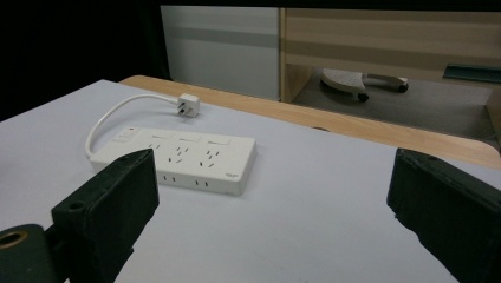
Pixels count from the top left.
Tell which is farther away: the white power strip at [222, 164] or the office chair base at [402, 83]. the office chair base
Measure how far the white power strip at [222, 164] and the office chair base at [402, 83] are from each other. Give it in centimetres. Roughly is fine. about 188cm
